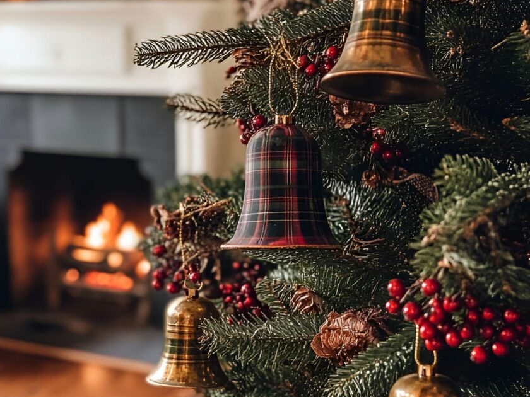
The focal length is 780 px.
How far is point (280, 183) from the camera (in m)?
0.81
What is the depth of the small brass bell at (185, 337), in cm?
97.9
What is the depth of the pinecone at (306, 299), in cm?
92.2
